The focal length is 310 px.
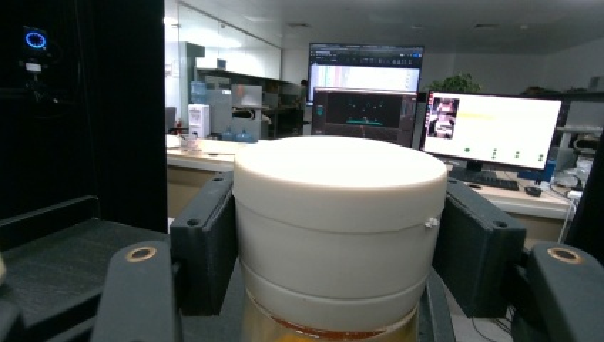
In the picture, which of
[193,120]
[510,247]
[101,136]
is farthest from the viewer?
[193,120]

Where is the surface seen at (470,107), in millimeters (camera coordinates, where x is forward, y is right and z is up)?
(1705, 935, 349)

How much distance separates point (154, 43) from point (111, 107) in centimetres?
27.5

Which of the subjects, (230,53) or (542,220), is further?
(230,53)

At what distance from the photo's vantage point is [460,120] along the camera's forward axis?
1724 millimetres

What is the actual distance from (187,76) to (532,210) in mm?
4534

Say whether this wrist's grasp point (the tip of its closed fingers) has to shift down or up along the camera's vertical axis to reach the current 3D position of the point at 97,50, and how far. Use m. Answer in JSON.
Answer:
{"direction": "up", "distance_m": 0.418}

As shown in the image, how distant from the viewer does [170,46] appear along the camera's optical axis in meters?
4.350

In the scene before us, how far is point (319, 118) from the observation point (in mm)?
1841

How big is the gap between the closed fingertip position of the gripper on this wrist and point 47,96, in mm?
1242

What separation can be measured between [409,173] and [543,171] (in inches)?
79.77

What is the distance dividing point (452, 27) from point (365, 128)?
12.829 feet

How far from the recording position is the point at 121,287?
58mm

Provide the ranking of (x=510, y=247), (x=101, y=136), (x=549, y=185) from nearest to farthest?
1. (x=510, y=247)
2. (x=101, y=136)
3. (x=549, y=185)

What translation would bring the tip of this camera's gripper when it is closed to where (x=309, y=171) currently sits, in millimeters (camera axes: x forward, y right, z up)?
(-42, -7, 6)

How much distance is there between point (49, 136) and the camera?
104.4 cm

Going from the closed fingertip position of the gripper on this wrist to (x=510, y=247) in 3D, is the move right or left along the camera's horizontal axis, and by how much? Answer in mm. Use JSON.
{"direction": "right", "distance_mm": 38}

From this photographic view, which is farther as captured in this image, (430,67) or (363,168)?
(430,67)

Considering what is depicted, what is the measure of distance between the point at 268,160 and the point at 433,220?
0.042 meters

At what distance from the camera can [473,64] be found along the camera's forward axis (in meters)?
5.414

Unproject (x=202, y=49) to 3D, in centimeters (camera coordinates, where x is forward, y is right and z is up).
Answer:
(475.2, -151.7, 187.1)

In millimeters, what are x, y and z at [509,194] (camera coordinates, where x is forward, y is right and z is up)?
(1325, 894, -103)

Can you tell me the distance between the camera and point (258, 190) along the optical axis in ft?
0.229

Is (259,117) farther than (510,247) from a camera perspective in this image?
Yes

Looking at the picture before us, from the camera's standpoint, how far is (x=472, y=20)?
14.192ft

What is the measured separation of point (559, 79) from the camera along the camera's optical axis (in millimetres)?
4877

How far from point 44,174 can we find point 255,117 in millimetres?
3801
